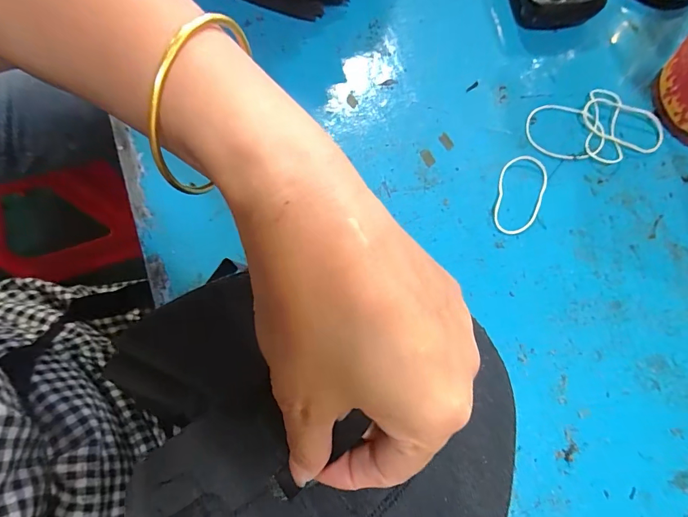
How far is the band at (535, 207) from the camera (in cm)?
30.0
